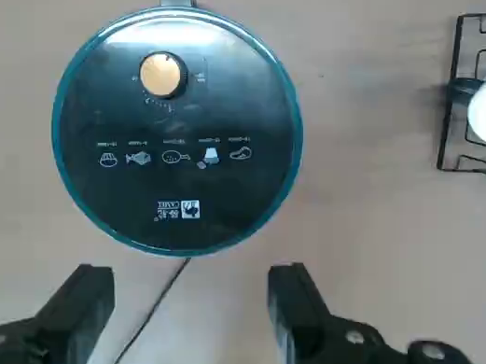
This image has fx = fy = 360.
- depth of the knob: 0.27 metres
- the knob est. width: 0.04 metres
